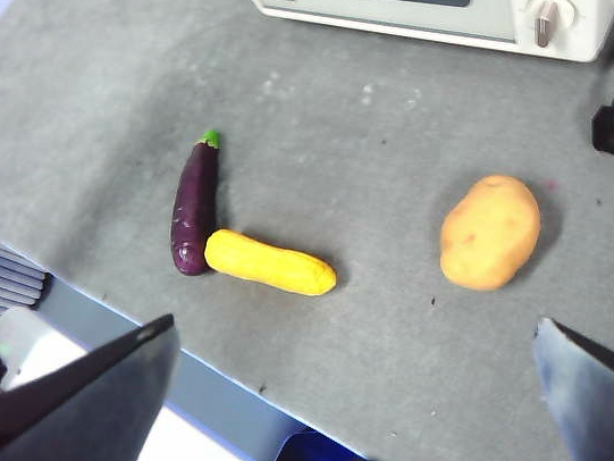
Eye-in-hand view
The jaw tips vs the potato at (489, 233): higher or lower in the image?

lower

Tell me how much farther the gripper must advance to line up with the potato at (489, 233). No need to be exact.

0.22 m

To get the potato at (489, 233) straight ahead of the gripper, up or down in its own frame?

down

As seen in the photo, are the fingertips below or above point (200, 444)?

above

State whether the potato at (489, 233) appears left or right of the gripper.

right

